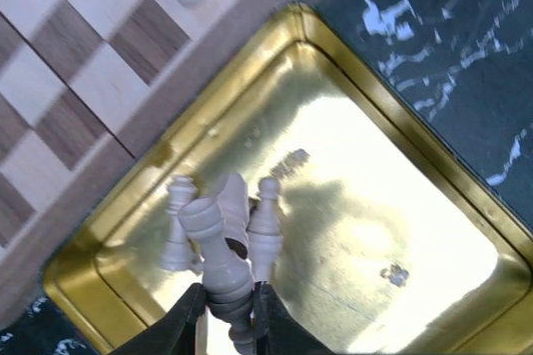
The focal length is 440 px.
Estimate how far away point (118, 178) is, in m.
0.21
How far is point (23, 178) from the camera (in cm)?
22.3
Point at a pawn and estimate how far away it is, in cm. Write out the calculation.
Position in the image: (176, 256)
Endpoints: (179, 175), (179, 270)
Span in the image = 270 - 175 = 95 px
True span ~ 4.8 cm
Depth = focal length * true span / span in the image = 440 * 4.8 / 95 = 22.2 cm
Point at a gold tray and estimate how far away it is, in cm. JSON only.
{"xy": [416, 272], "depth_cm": 21.6}
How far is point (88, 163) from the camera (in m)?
0.22
